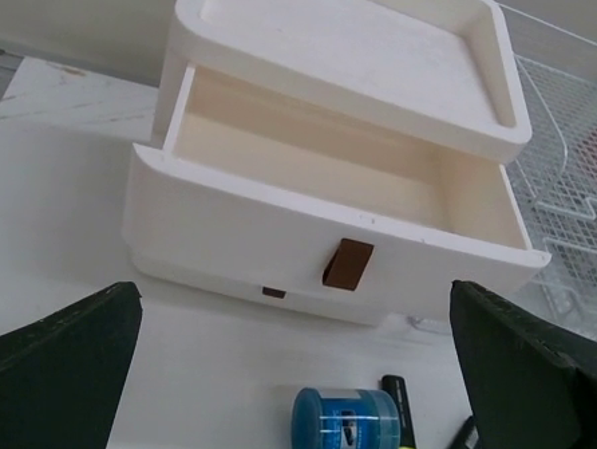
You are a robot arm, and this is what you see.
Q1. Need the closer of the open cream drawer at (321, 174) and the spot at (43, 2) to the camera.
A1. I'd say the open cream drawer at (321, 174).

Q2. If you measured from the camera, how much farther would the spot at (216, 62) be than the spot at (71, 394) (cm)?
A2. The spot at (216, 62) is farther by 22.3cm.

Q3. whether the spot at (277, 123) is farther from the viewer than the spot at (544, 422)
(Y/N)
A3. Y.

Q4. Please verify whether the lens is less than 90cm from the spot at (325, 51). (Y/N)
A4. Y.

